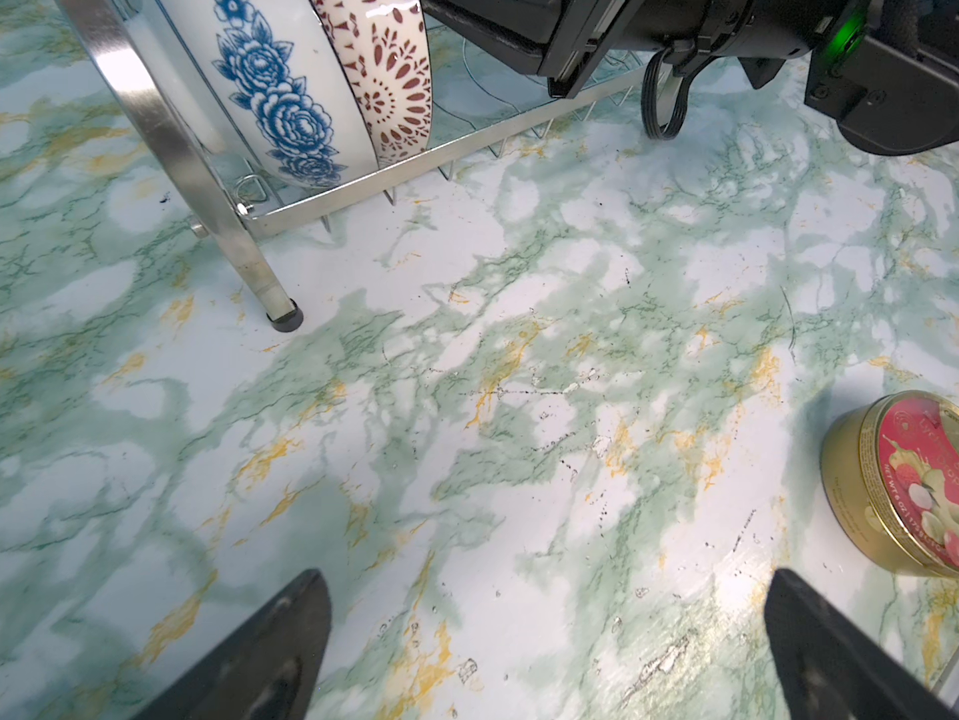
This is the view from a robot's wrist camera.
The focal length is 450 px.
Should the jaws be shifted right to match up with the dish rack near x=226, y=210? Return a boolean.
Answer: False
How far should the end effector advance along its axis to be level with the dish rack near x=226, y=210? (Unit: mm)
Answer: ~113mm
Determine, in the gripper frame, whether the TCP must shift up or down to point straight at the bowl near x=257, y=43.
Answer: Up
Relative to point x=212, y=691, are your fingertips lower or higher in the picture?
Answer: Higher
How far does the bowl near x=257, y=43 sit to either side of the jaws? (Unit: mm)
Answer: 96mm to the left
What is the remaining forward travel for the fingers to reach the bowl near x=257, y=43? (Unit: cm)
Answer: ~11.7cm
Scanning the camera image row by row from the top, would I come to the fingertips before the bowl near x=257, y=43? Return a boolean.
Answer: False
